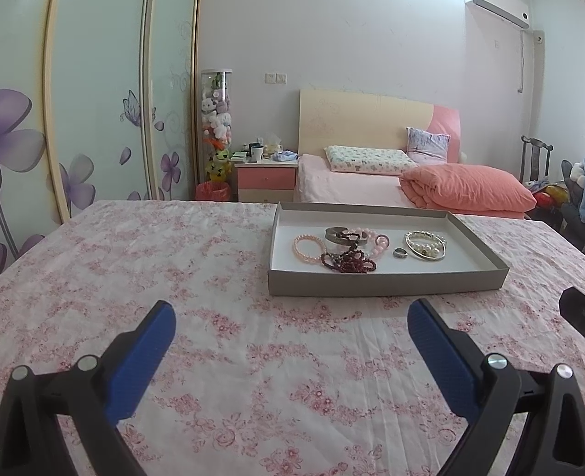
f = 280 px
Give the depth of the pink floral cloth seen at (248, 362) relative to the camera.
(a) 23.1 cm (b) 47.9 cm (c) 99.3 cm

(a) 23.1 cm

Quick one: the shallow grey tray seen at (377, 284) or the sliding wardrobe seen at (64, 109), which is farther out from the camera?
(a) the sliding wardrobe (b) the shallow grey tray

(a) the sliding wardrobe

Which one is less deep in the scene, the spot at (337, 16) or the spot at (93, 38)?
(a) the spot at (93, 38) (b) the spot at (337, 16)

(a) the spot at (93, 38)

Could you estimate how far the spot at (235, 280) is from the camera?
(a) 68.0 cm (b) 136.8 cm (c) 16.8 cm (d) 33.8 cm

(d) 33.8 cm

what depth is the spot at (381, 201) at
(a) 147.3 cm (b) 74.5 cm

(a) 147.3 cm

